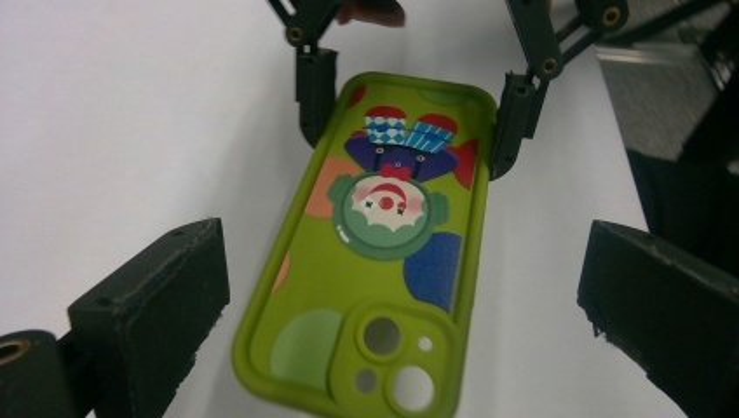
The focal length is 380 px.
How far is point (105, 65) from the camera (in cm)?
27.2
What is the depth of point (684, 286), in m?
0.067
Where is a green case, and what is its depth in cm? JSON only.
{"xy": [349, 342], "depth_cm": 11.9}
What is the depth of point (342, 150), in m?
0.164
